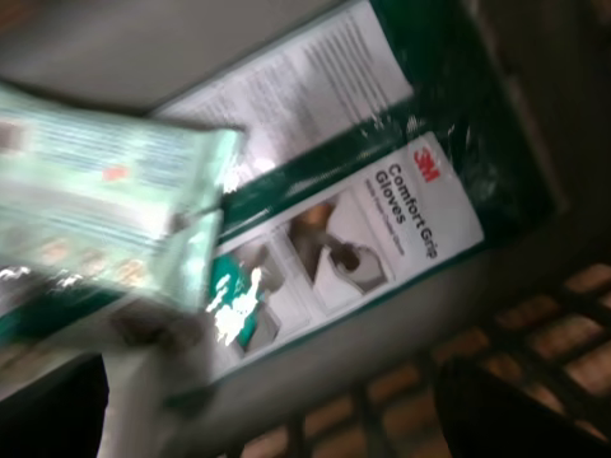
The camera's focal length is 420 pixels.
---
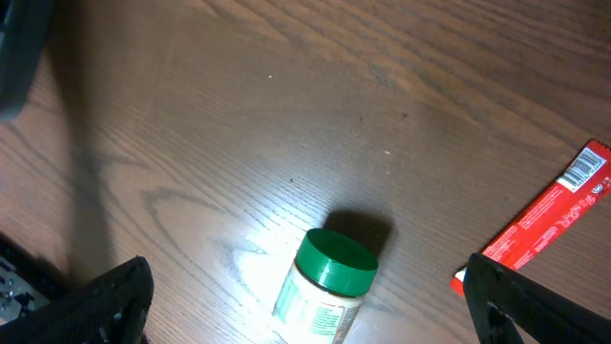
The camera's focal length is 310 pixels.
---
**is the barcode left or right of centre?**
right

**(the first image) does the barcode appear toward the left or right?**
left

